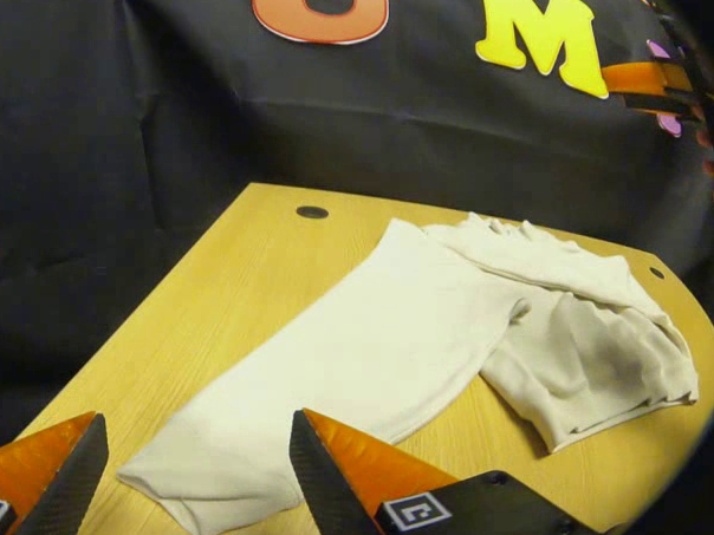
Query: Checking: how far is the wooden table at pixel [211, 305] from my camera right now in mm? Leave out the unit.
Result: 320
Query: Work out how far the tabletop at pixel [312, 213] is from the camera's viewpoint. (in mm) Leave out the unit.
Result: 586
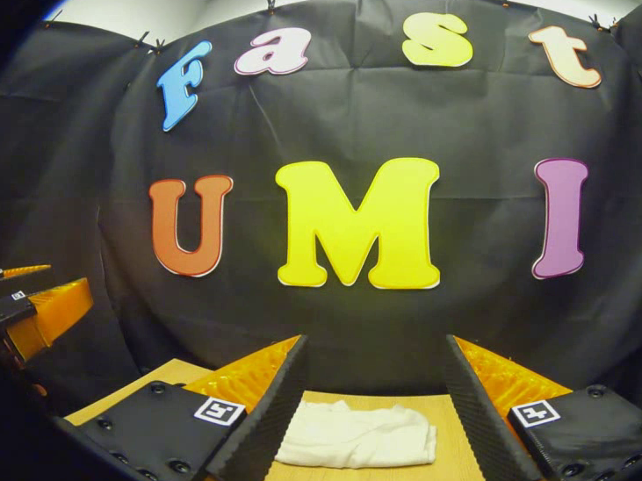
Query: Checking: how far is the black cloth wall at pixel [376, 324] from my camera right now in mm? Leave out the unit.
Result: 561
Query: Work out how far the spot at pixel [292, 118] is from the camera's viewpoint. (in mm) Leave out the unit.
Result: 603
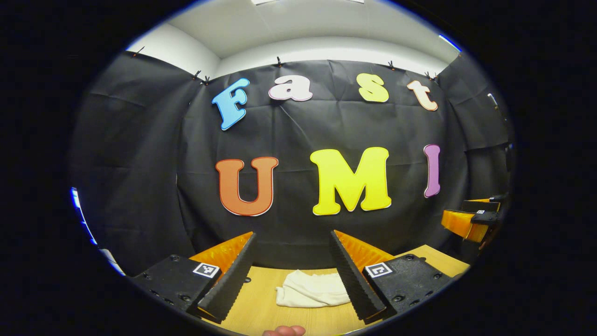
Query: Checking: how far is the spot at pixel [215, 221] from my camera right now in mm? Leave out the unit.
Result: 605
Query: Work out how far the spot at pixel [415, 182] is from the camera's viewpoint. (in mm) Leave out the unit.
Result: 529
